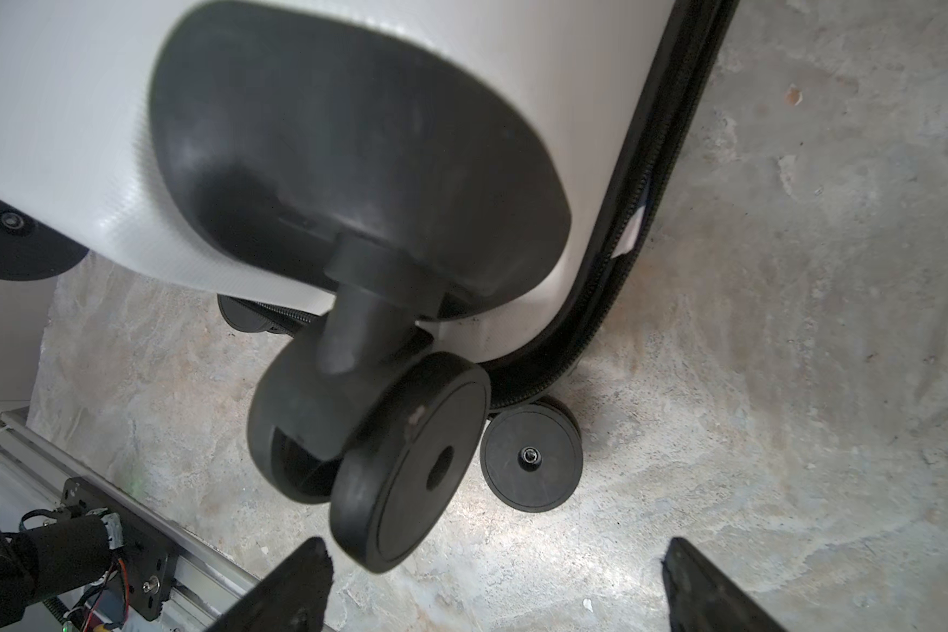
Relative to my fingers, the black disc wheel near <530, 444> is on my right.
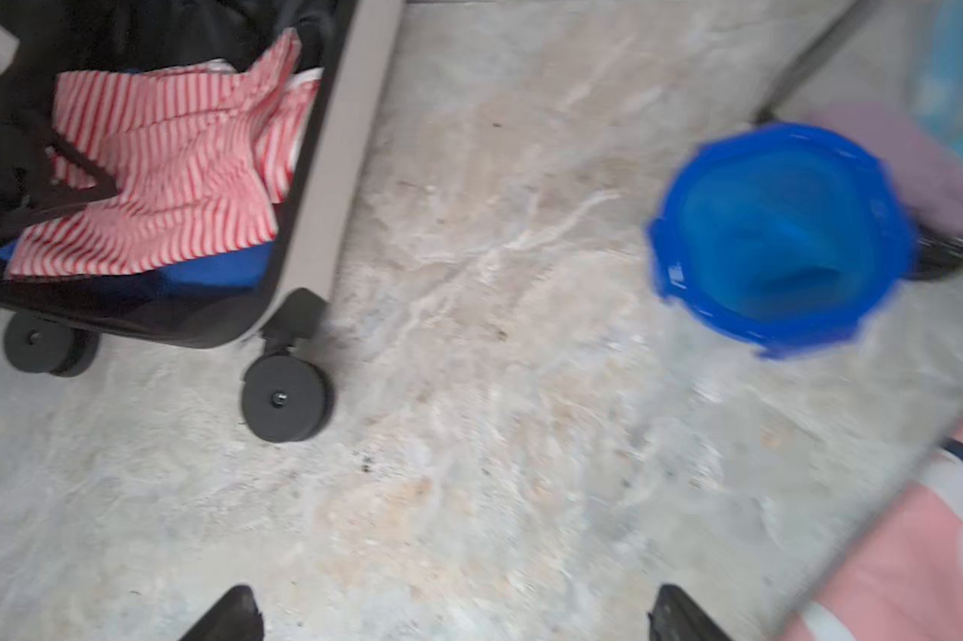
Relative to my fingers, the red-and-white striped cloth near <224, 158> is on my left.
